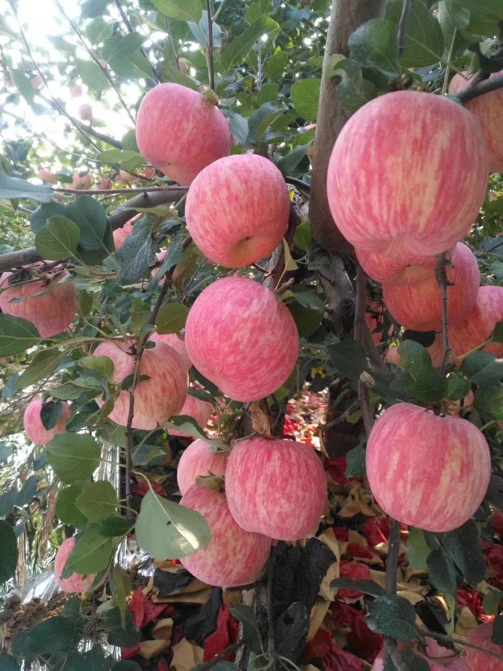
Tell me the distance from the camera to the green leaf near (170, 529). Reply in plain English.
Approximately 0.359 meters.
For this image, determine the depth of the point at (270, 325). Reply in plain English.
The camera is 0.391 meters from the point at (270, 325).
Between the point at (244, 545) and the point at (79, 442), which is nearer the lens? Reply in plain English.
the point at (79, 442)
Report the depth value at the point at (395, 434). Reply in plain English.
About 0.371 meters.
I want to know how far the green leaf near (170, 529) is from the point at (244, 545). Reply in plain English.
That's roughly 0.142 meters.
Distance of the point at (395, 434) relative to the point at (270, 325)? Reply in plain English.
Close to 0.112 meters.
